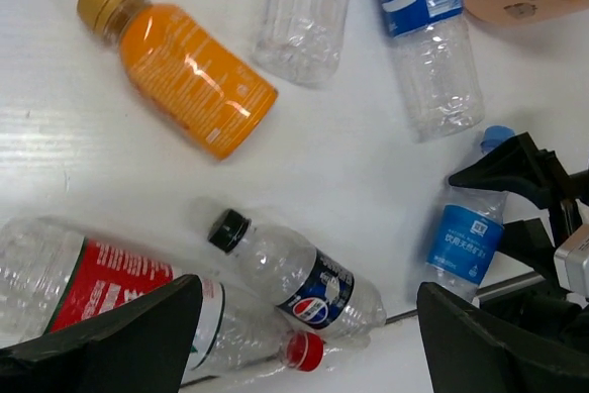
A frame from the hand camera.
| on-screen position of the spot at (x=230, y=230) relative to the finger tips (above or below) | Above. |
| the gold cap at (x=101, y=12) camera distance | 0.22m. |
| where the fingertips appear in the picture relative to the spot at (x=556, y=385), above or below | Above. |
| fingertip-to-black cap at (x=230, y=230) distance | 0.14m. |
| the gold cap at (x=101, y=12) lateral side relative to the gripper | Left. |
